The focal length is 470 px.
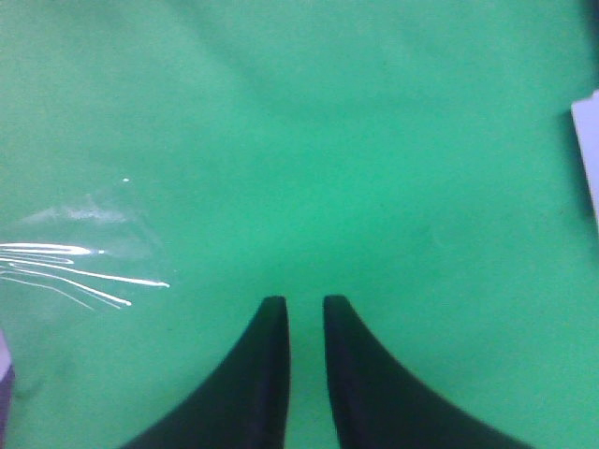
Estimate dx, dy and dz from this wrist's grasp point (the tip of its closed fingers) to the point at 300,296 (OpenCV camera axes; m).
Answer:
(0.000, 0.016, 0.124)

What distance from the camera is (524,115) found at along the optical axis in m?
0.271

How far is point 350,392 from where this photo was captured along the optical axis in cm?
7.8

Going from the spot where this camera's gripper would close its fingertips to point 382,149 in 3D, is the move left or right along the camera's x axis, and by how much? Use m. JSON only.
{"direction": "right", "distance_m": 0.044}

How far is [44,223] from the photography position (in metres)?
0.213

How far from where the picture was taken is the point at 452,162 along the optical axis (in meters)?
0.262

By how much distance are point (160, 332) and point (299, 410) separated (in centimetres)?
8.4

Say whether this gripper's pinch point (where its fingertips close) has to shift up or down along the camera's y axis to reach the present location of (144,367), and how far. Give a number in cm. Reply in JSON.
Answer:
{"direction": "down", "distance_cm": 4.6}

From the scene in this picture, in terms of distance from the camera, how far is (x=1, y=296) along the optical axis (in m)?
0.210

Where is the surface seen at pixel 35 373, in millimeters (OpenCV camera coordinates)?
(-121, 76, 215)

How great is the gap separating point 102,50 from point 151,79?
2.4 cm

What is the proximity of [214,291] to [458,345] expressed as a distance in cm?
14.3

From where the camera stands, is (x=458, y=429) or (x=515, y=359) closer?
(x=458, y=429)

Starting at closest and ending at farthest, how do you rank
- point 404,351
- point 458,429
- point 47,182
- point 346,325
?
point 458,429 → point 346,325 → point 47,182 → point 404,351

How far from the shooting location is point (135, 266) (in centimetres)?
22.3

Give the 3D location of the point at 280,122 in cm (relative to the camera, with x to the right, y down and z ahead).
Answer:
(-1.0, -4.3, 23.6)

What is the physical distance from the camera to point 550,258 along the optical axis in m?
0.282

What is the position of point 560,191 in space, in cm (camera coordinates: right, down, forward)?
(15.4, -0.9, 28.0)

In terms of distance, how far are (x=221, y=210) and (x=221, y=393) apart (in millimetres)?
163

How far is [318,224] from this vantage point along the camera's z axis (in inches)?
9.62

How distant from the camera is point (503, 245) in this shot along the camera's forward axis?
0.273 metres

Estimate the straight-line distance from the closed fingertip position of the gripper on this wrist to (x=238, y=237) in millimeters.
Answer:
120

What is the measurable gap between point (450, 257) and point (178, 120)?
16.5cm

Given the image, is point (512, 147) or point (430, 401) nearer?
point (430, 401)

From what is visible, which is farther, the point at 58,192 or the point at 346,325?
the point at 58,192

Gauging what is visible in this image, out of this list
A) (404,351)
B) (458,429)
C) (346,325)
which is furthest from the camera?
(404,351)

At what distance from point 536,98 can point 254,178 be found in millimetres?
171
